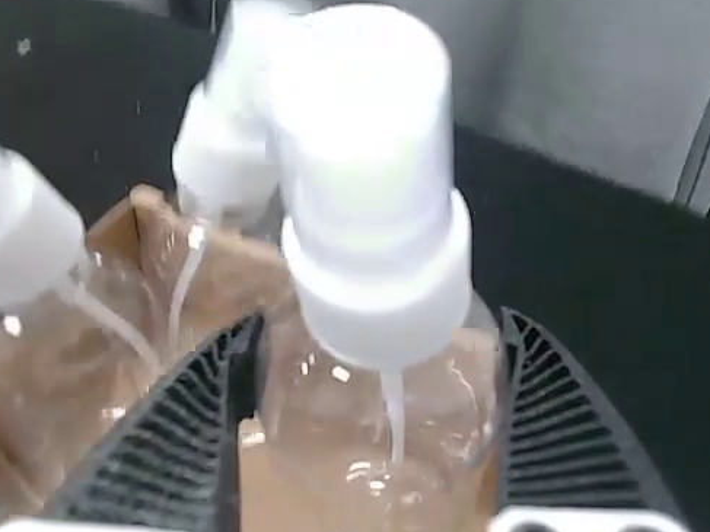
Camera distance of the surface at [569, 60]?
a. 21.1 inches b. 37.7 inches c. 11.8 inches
a

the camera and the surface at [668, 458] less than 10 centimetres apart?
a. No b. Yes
a

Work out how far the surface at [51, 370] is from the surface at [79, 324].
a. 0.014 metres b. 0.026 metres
a

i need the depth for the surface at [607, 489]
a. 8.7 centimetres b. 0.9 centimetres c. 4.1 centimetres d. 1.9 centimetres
a

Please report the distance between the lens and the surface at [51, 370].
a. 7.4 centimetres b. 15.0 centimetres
b

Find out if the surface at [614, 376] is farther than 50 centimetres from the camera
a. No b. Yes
a

